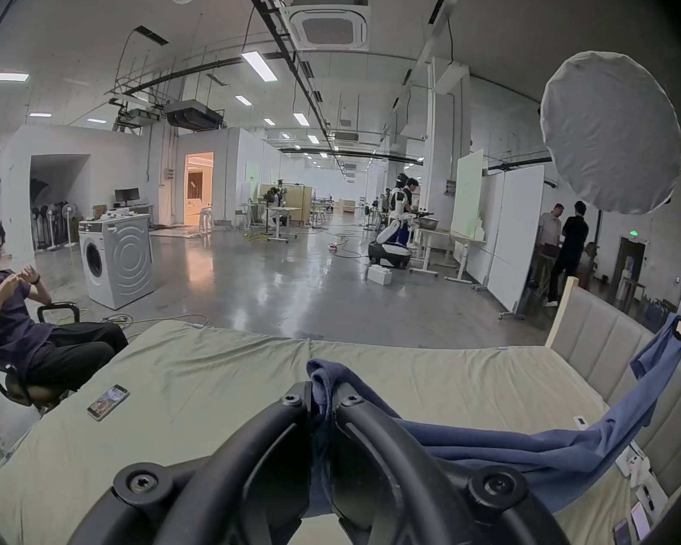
1. farther from camera: the spot at [400, 196] than the spot at [381, 270]? Answer yes or no.
Yes
2. Depth of the spot at [337, 223] from the viewer?
About 22.2 ft
3. Need to know the nearer one: the spot at [482, 290] or the spot at [135, 170].
The spot at [482, 290]
4. How much distance lies between the spot at [381, 270] and the spot at [337, 223], point to point?
About 12.6 ft
5. Which has the lower depth value, the spot at [228, 229] or the spot at [518, 175]?
The spot at [518, 175]
